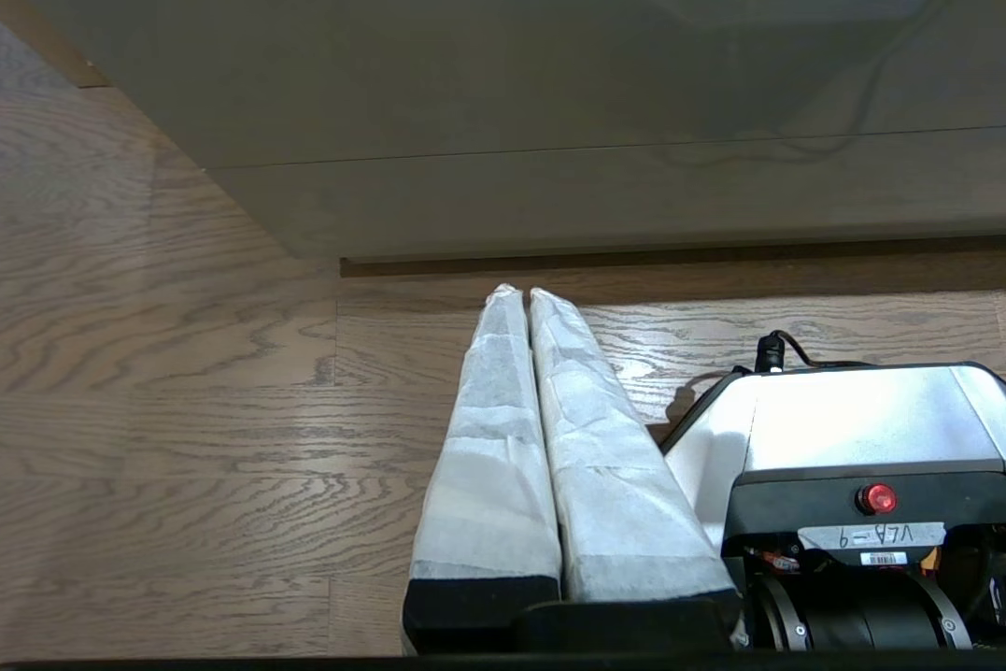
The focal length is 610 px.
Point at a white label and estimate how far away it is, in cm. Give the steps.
Position in the image: (866, 536)
Edges: (800, 540), (944, 532)
Span in the image = √((944 − 800)² + (540 − 532)²) = 144 px
True span ≈ 13.1 cm
Distance from the camera = focal length × true span / span in the image = 610 × 13.1 / 144 = 55.5 cm
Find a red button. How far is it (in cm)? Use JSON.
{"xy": [878, 499], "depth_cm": 55.4}
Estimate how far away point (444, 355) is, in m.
0.867
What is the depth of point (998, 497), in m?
0.553
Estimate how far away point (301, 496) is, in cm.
83.1
